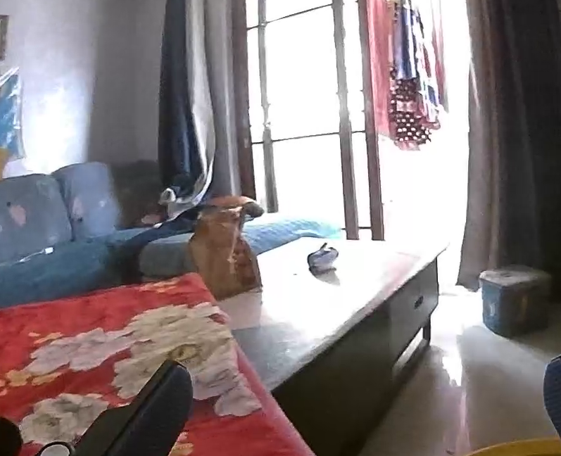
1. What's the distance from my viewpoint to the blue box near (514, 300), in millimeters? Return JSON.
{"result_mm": 1583}
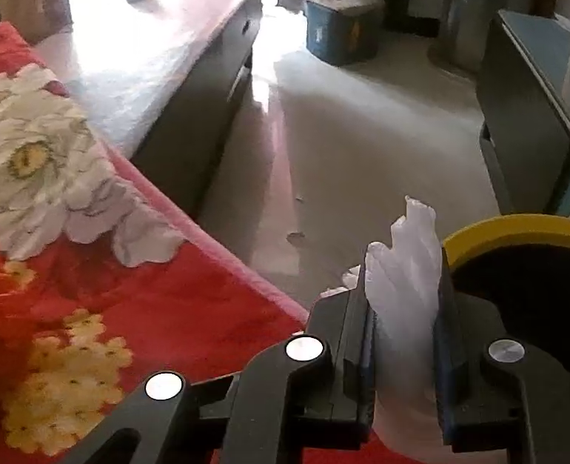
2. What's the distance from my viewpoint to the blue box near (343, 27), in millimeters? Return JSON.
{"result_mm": 1608}
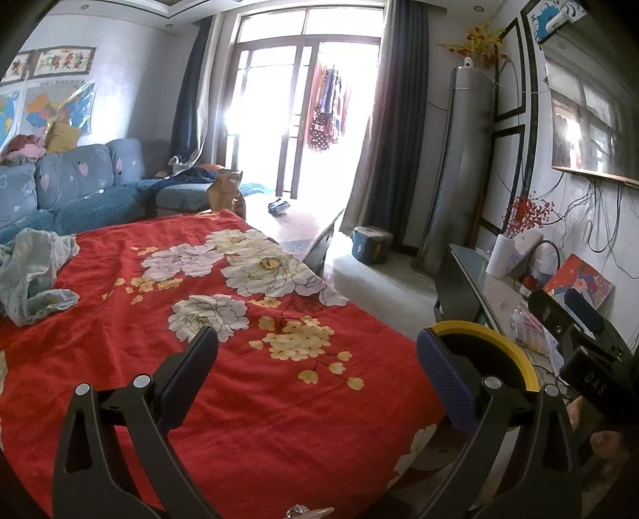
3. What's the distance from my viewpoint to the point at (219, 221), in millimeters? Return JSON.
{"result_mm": 636}
